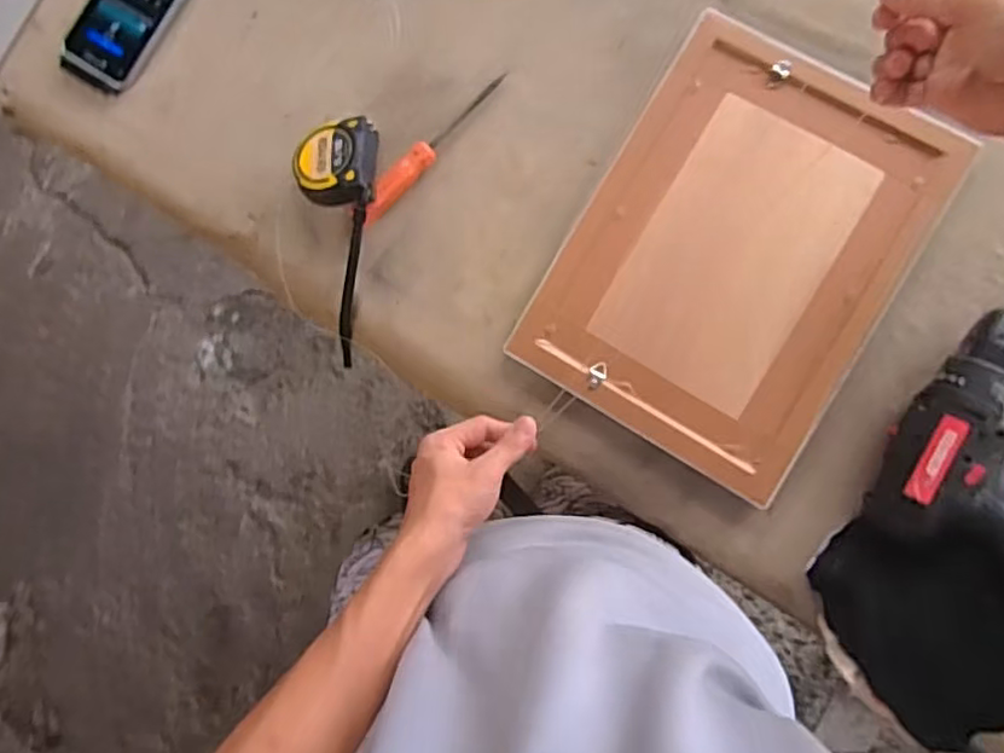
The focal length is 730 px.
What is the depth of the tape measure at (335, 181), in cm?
61.7
